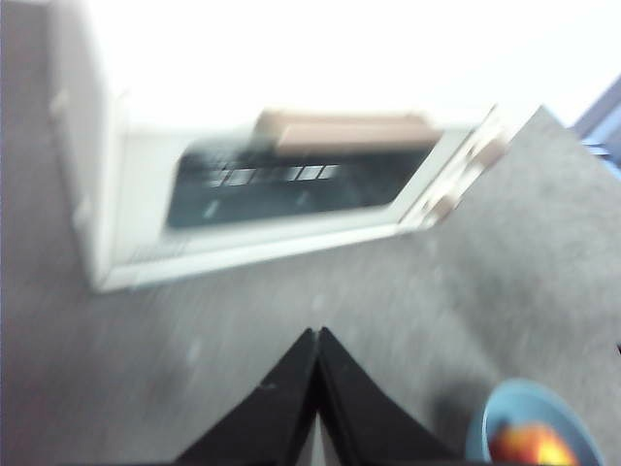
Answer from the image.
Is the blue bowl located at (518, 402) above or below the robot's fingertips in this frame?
below

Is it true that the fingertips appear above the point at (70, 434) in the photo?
yes

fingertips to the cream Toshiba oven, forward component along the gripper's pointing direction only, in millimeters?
143

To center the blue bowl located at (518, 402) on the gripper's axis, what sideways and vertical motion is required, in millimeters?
right by 176 / down by 205

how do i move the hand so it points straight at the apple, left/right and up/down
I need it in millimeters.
right by 169 / down by 206

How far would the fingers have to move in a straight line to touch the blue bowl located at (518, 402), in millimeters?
341

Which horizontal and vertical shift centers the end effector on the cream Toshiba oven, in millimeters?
left by 71 / up by 74

